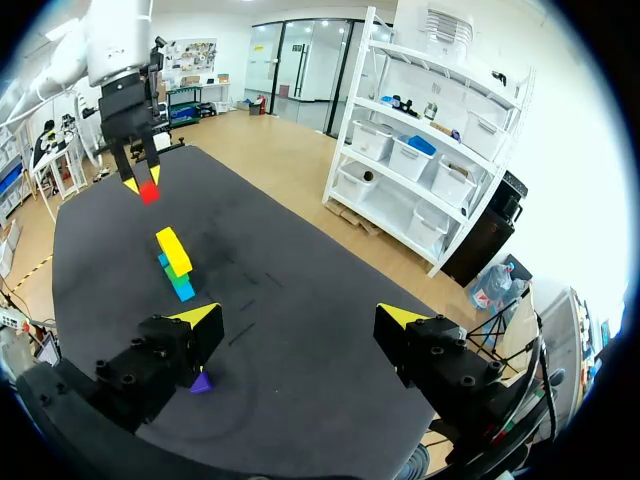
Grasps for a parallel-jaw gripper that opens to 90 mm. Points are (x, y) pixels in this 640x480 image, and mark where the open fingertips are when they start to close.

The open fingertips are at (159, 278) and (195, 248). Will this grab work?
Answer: Yes

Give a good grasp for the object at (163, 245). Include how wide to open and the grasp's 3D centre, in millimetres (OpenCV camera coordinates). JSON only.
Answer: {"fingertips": [[160, 267], [189, 252]], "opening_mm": 62, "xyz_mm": [-232, 46, 318]}

